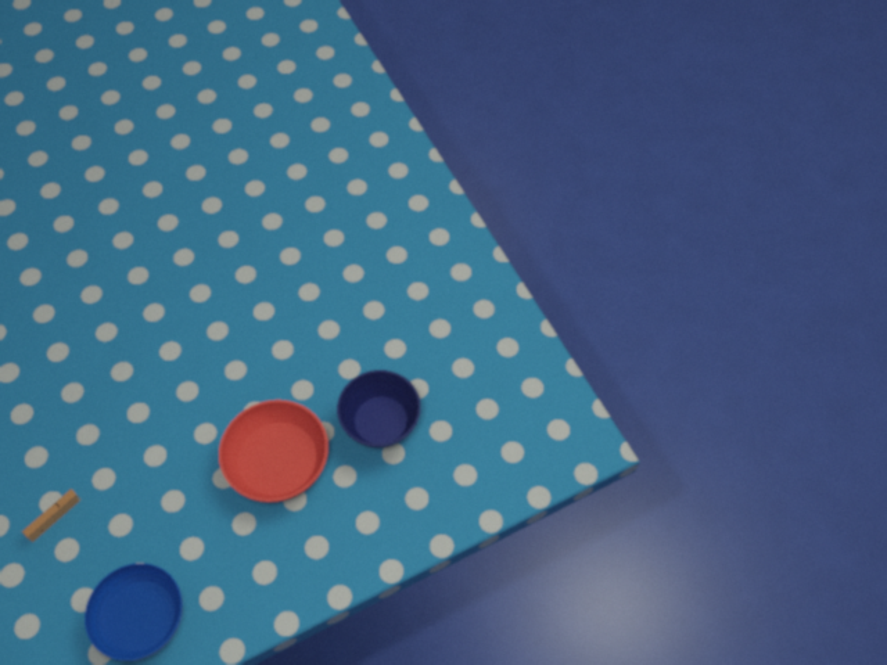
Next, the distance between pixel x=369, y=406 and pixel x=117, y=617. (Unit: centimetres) 31.1 cm
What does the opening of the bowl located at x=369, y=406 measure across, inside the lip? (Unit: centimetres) 7.8 cm
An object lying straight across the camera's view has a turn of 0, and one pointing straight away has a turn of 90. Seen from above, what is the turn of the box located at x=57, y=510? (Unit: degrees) 48°
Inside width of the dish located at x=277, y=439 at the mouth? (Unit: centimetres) 10.2 cm
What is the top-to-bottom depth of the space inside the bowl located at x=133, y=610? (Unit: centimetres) 2.0 cm
